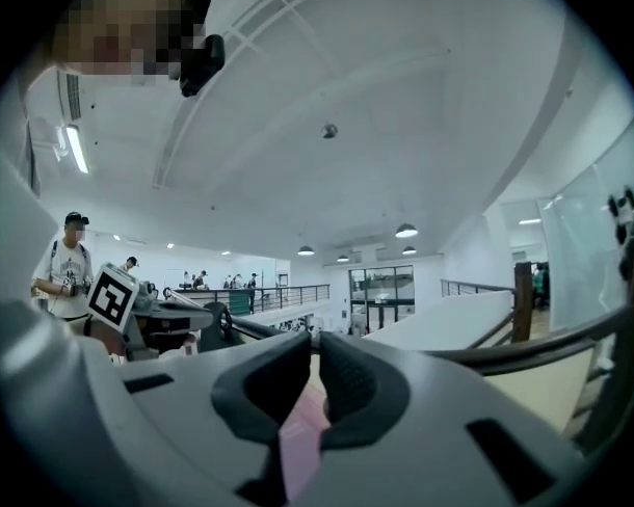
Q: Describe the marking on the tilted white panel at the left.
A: It has a black square marker with a blocky white pattern inside it.
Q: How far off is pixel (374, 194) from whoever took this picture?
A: roughly 3.81 m
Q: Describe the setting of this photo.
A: It is a large, bright indoor space with white walls, a high white ceiling and railings, with people in the background.
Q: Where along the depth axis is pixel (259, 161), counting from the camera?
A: roughly 2.76 m
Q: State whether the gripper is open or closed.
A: The gripper looks nearly closed, with the tips of its black fingers close together.
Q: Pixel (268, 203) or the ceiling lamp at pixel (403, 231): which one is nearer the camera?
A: the ceiling lamp at pixel (403, 231)
